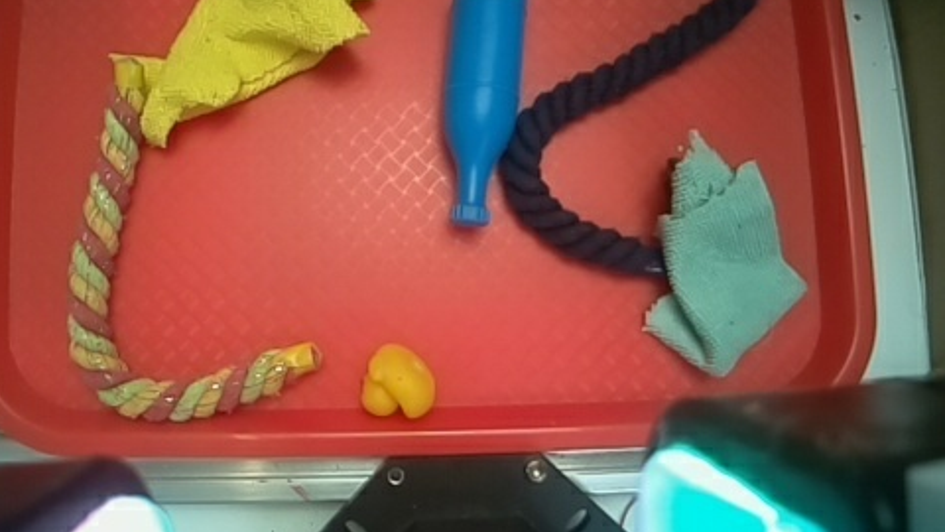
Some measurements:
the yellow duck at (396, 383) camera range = 25.9cm.
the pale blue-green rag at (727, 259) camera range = 26.8cm.
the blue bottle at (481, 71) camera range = 26.0cm.
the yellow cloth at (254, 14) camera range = 27.1cm.
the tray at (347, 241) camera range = 27.8cm.
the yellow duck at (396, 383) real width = 2.9cm.
